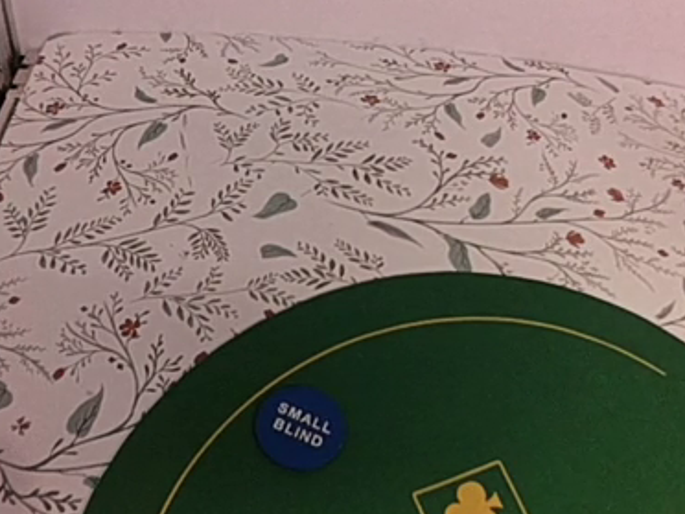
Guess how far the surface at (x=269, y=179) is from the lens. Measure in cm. Roughly 44.2 centimetres.
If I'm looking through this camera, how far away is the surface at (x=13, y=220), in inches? Around 15.4 inches.
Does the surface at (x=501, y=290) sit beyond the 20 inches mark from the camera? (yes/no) No.
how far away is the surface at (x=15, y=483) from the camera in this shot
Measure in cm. About 29.1 centimetres from the camera.
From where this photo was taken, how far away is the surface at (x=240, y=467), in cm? I'd say 31.5 centimetres.
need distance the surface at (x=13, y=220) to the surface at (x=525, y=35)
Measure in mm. Estimated: 476 millimetres.
